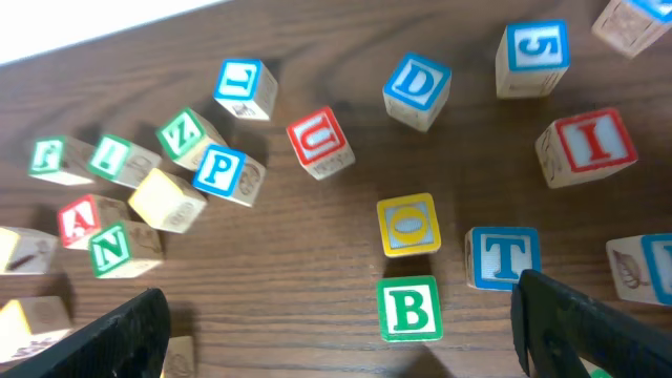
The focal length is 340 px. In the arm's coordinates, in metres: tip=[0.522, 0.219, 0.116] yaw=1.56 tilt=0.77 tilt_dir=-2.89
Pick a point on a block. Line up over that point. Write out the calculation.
Block: at (416, 90)
Where the gripper would land: (374, 306)
Gap right in the image ~ 0.029 m
Gap up in the image ~ 0.117 m
Image right, in the arm's axes = (cos(yaw), sin(yaw)) = (cos(1.56), sin(1.56)) = (0.011, 1.000)
Image up, in the arm's axes = (-sin(yaw), cos(yaw)) = (-1.000, 0.011)
Move = gap right * image right + gap up * image up = 0.029 * (0.011, 1.000) + 0.117 * (-1.000, 0.011) = (-0.117, 0.030) m
New position = tip + move = (0.522, 0.219) + (-0.117, 0.030) = (0.405, 0.249) m
Length of the move = sqrt((-0.117)**2 + 0.030**2) = 0.121 m
Lined up before the move (within 0.02 m)? 0.121 >= 0.02, so no
